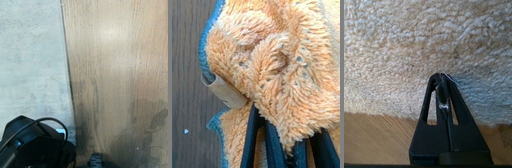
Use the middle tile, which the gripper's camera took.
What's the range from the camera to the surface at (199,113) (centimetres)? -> 44.8 cm
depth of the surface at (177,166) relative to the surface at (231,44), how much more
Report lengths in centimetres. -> 35.2 cm
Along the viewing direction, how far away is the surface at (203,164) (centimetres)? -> 47.6 cm
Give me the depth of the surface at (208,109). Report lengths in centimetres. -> 44.5 cm
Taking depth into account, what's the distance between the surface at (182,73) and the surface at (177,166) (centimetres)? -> 16.6 cm
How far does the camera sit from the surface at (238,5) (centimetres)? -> 13.5 cm
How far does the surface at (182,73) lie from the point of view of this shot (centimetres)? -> 42.8 cm
